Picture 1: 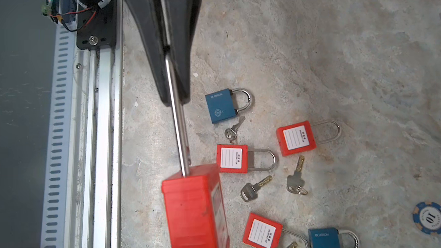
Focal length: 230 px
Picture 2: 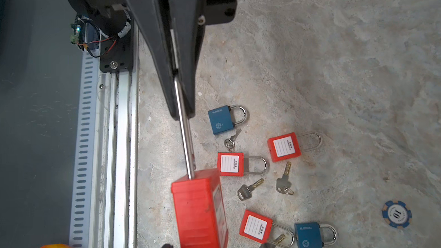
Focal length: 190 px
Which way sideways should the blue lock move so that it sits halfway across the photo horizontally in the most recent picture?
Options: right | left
left
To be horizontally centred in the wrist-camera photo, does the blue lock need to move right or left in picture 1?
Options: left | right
left
